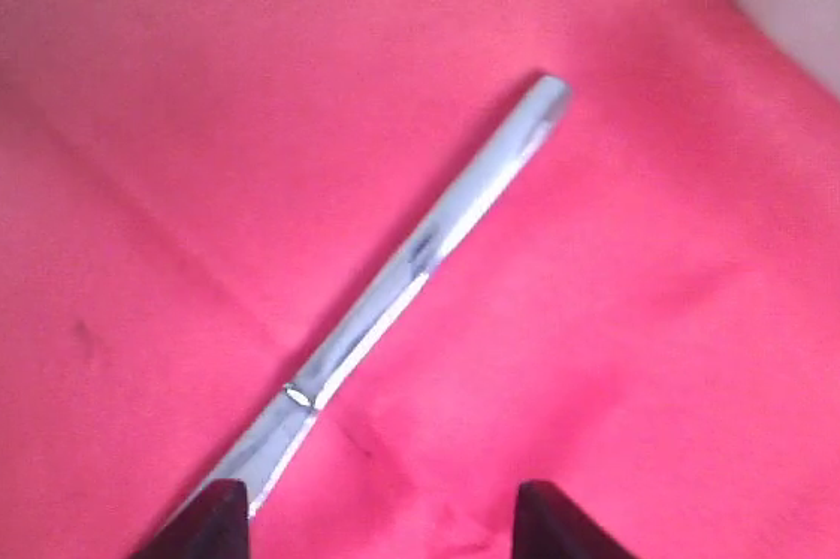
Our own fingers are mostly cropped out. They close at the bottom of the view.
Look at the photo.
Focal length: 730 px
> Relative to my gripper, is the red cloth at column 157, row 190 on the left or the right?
Left
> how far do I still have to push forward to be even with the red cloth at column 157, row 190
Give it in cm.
10 centimeters
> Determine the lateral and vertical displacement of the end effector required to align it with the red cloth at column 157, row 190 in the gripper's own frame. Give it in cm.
6 centimeters left / 4 centimeters up
